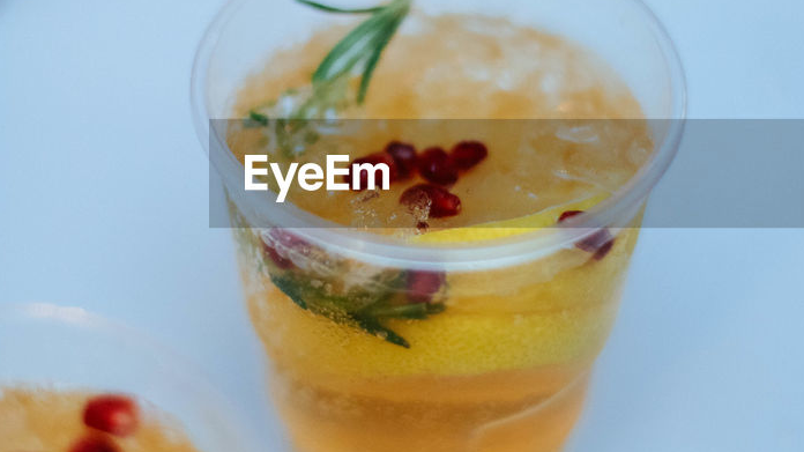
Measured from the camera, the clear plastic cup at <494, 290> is 13 in away.
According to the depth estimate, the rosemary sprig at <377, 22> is 14 in from the camera.
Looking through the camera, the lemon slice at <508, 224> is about 13 in away.
